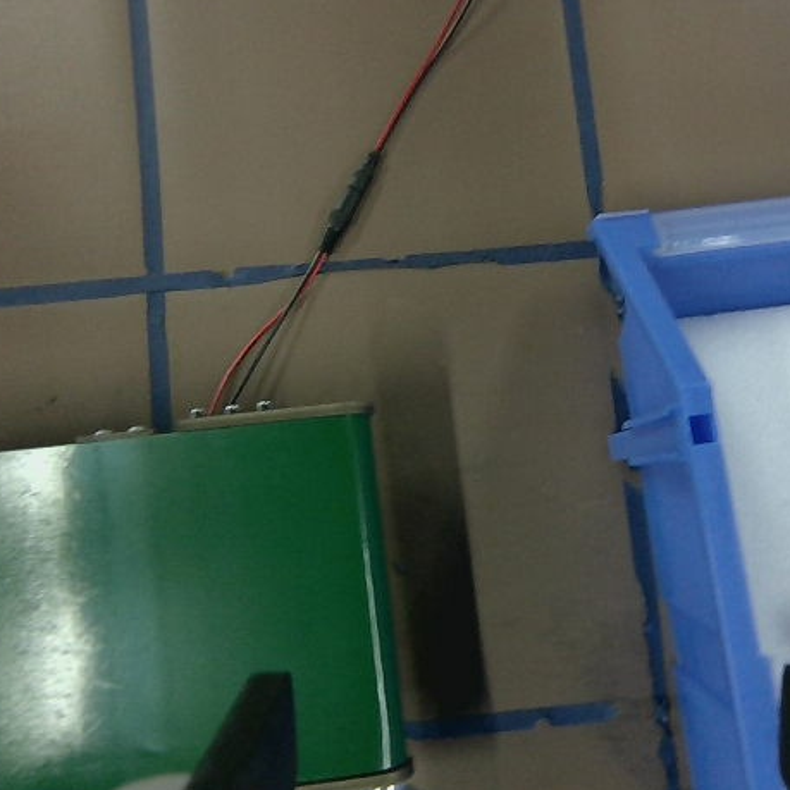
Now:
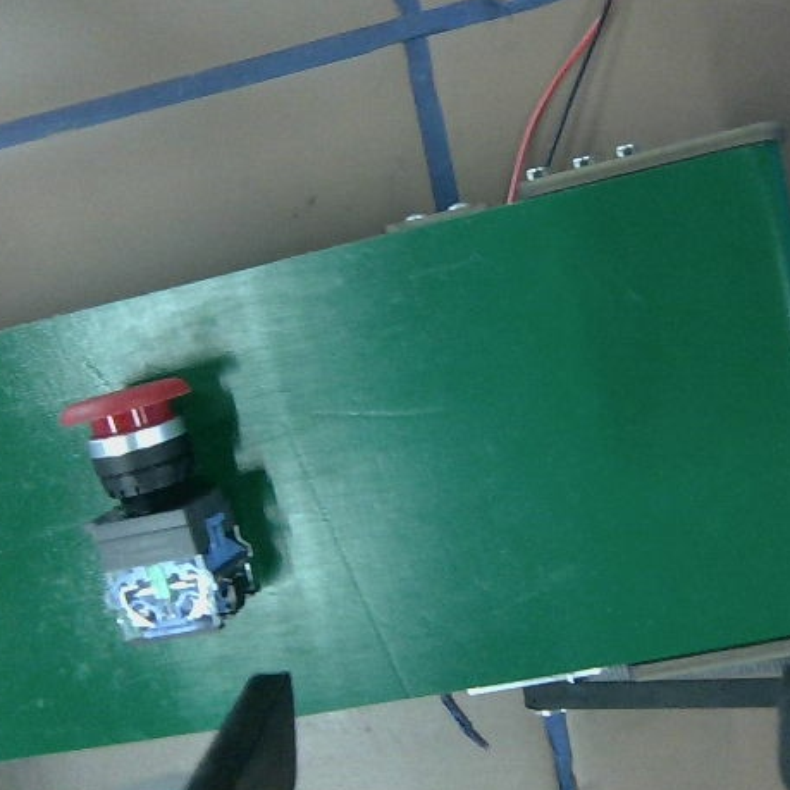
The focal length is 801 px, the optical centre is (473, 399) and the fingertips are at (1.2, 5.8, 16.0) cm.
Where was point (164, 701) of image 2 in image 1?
out of view
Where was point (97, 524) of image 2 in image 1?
out of view
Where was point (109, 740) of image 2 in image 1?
out of view
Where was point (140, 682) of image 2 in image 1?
out of view
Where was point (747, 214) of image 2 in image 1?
[337, 463]
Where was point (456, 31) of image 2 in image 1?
[187, 292]
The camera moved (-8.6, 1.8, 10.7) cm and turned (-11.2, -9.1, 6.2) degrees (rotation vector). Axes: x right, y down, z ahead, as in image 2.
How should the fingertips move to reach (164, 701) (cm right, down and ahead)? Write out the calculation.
Same point in image 1: out of view, so can't triangulate
Depth ≈ 27.8 cm
Right of the camera = (x - centre x) * depth / focal length = (164 - 473) * 27.8 / 801 = -10.7 cm
Down from the camera = (y - centre y) * depth / focal length = (701 - 399) * 27.8 / 801 = 10.5 cm
Offset = (right, down, depth) - fingertips = (-10.7, 10.5, 27.8) - (1.2, 5.8, 16.0) = (-11.9, 4.7, 11.8) cm
If I closed now, would that point be between the fingertips? no
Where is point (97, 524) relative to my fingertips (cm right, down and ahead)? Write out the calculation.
Same point in image 1: out of view, so can't triangulate
Depth ≈ 25.1 cm
Right of the camera = (x - centre x) * depth / focal length = (97 - 473) * 25.1 / 801 = -11.8 cm
Down from the camera = (y - centre y) * depth / focal length = (524 - 399) * 25.1 / 801 = 3.9 cm
Offset = (right, down, depth) - fingertips = (-11.8, 3.9, 25.1) - (1.2, 5.8, 16.0) = (-13.0, -1.9, 9.1) cm
If I closed now, would that point be between the fingertips? no
